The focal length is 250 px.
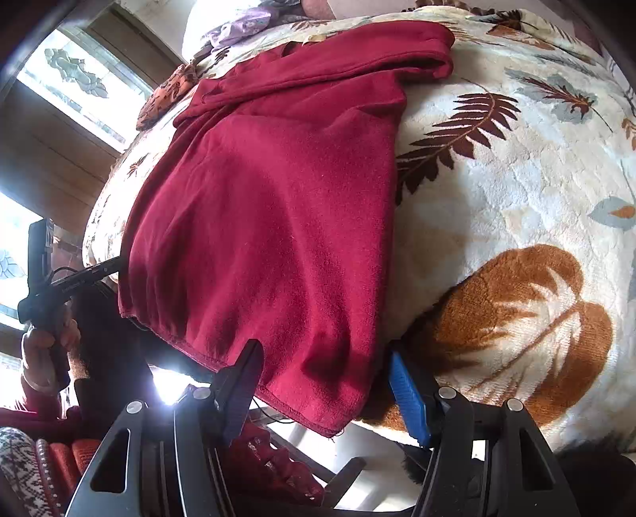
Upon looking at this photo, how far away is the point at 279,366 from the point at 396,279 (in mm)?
82

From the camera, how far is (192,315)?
0.570 feet

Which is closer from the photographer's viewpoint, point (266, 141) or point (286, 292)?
point (286, 292)

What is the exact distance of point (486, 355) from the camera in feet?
0.33

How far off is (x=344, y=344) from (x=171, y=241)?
174 millimetres

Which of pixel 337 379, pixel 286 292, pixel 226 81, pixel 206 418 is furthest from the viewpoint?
pixel 226 81

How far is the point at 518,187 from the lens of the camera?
10.9 cm

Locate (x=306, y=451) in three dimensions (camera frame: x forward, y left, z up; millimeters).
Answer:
(508, 34, -422)

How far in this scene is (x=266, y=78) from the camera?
243 millimetres

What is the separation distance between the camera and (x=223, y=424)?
0.07 meters

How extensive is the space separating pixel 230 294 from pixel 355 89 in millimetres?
214

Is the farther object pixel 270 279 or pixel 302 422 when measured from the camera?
pixel 270 279

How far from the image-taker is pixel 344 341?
0.393ft

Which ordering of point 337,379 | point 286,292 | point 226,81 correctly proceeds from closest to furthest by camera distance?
point 337,379, point 286,292, point 226,81

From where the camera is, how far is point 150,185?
249 mm

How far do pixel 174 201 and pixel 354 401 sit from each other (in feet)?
0.80

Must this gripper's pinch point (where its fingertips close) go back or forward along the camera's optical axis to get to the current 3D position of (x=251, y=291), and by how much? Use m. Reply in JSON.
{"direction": "forward", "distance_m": 0.024}

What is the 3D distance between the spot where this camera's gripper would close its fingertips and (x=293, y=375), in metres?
0.02

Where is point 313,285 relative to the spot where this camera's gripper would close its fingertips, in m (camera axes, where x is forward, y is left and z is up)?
(0.001, 0.004, 0.035)

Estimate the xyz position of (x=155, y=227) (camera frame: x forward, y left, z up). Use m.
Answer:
(0.214, 0.175, 0.059)

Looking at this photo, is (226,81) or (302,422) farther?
(226,81)

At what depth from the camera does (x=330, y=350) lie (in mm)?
121

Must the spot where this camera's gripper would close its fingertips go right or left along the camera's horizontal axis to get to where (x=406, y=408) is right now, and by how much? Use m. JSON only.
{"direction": "right", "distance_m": 0.033}

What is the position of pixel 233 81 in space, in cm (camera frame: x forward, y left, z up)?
(26.9, 13.5, 31.6)

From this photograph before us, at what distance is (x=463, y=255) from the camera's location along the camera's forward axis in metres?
0.11

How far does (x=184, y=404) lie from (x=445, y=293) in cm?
12.6

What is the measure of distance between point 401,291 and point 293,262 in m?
0.06
